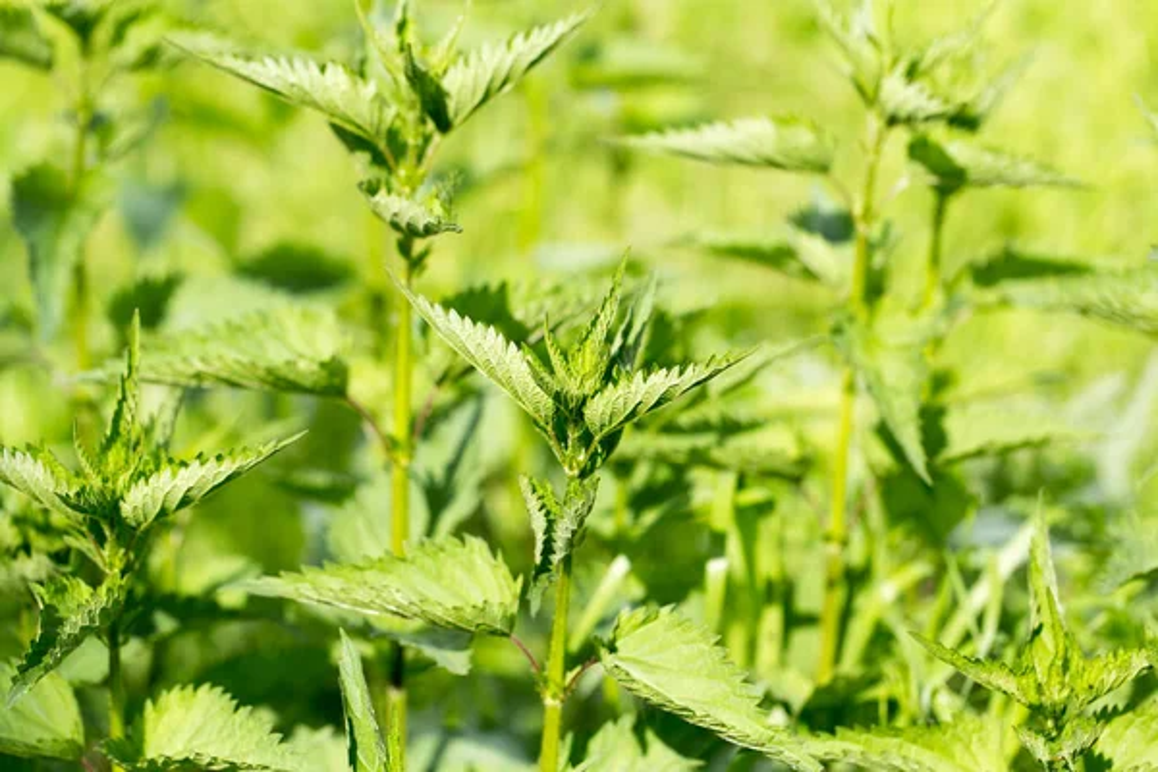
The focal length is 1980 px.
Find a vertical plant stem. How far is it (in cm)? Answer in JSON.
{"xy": [848, 419], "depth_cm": 70.6}
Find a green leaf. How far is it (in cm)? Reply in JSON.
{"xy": [413, 587], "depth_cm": 58.3}
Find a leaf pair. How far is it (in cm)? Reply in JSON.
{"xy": [574, 379], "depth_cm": 54.7}
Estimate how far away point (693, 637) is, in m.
0.572
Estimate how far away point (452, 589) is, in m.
0.591
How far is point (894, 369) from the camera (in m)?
0.655
